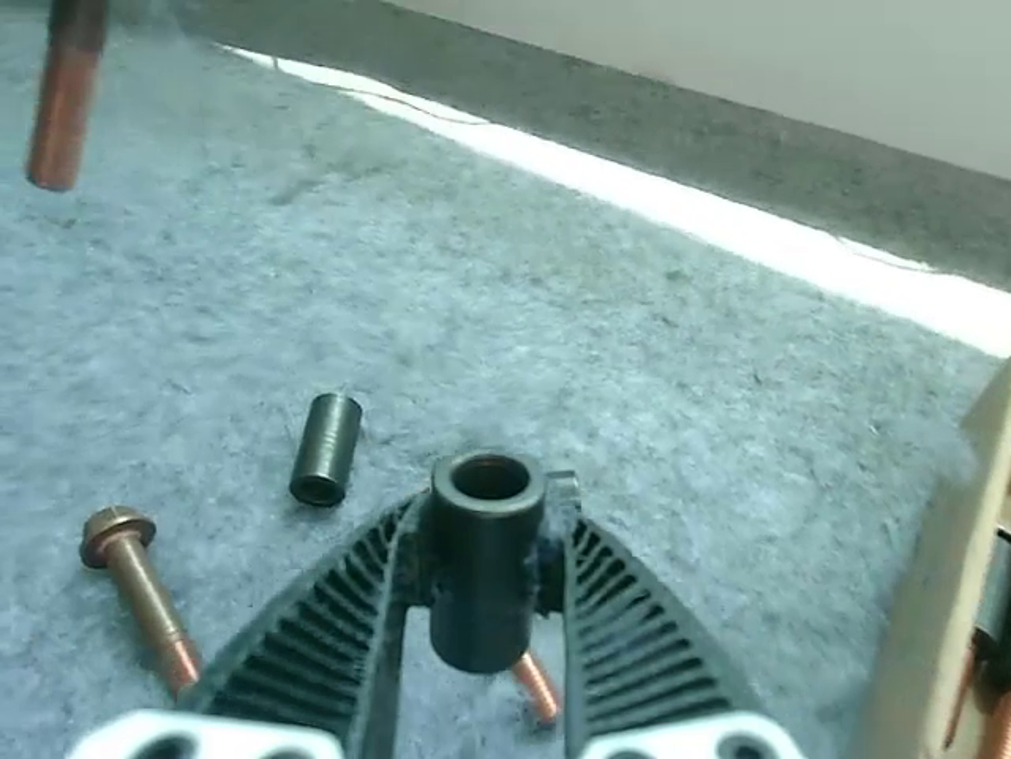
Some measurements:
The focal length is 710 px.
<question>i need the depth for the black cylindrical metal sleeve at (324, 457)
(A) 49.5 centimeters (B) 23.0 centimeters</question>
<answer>B</answer>
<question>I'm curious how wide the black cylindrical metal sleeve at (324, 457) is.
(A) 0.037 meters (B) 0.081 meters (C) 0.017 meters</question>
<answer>C</answer>
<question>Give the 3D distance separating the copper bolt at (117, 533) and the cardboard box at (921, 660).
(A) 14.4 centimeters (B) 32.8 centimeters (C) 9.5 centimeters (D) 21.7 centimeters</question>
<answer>D</answer>
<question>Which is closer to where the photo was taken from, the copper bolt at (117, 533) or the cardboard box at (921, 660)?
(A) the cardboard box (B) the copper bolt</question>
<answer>A</answer>
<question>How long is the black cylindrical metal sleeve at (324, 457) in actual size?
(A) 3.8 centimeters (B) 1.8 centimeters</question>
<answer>A</answer>
